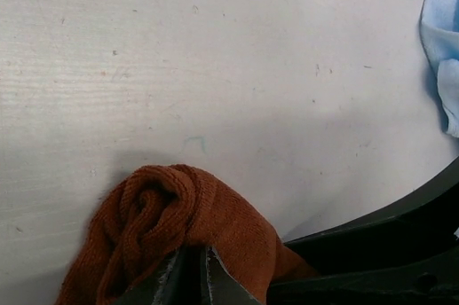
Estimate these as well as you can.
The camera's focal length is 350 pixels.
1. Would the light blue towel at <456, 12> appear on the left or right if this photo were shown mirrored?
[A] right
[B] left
[B]
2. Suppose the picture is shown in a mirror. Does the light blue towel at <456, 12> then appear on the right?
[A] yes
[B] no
[B]
